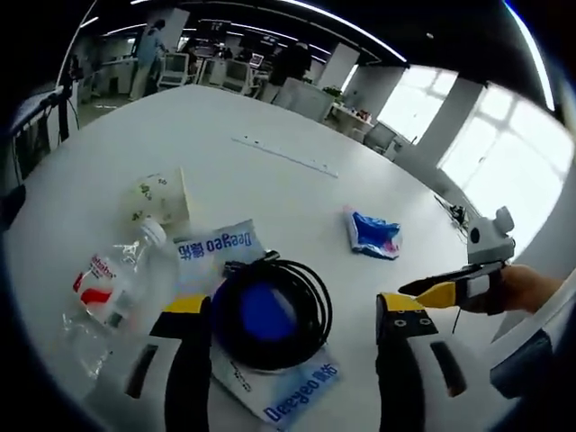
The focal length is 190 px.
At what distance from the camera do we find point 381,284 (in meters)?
0.277

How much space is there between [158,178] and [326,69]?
5905mm

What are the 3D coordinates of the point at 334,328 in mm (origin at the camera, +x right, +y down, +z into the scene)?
(48, 137, 194)

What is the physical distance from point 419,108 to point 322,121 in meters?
2.589

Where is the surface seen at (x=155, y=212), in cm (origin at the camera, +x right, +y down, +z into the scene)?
(-14.2, -0.1, 15.6)

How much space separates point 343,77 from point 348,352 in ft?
19.994

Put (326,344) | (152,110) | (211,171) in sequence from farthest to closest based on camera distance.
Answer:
(152,110) > (211,171) > (326,344)

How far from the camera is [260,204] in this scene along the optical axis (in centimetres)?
29.9

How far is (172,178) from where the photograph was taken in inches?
6.63

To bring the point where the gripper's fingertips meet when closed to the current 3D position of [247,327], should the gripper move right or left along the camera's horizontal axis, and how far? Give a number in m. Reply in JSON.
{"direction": "left", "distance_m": 0.041}

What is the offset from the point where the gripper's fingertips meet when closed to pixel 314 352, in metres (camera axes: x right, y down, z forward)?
(0.022, 0.083, 0.023)

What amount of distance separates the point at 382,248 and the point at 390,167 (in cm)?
74.5

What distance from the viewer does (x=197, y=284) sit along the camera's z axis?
169 mm

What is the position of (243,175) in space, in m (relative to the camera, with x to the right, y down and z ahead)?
(-0.094, -0.071, 0.336)

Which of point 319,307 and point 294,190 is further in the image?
point 294,190

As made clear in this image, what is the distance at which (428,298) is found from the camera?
144mm

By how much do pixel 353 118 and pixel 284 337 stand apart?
3599 mm

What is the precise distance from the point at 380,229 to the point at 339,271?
134 mm

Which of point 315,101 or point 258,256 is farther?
point 315,101

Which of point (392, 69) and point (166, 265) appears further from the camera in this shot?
point (392, 69)

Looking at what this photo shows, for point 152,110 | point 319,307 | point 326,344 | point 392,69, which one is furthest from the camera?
point 392,69

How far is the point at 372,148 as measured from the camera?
104.88 inches

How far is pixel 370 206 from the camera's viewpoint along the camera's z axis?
0.461 m

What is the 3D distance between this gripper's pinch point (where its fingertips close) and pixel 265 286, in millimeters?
74

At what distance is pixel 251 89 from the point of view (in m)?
2.356

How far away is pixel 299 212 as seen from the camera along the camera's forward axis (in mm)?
324

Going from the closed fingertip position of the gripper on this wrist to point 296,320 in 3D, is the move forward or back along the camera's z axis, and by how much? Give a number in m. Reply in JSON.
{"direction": "forward", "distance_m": 0.048}
